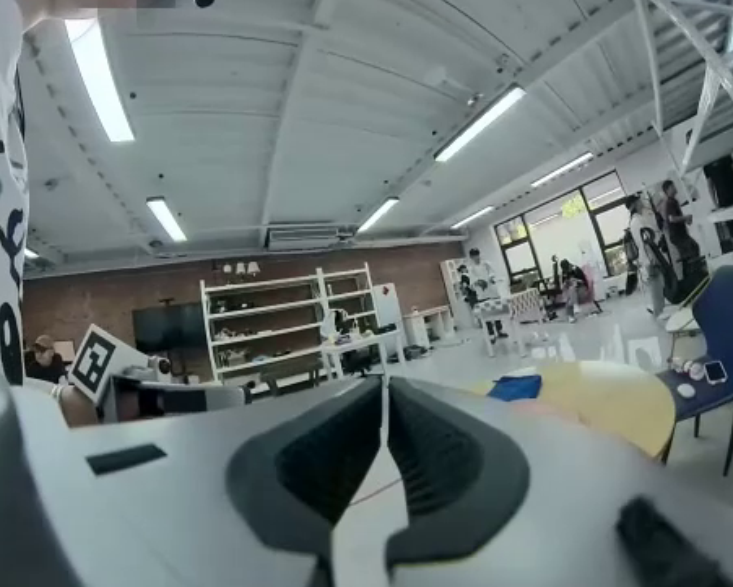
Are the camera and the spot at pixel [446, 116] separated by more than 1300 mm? yep
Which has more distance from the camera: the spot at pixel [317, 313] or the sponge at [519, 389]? the spot at pixel [317, 313]
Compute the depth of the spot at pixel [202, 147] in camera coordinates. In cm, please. roughly 209.8 cm
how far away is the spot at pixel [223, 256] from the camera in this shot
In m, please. roughly 4.359 m
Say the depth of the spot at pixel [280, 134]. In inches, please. roughly 80.2 in
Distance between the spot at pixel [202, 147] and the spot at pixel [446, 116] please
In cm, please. roughly 279.7 cm
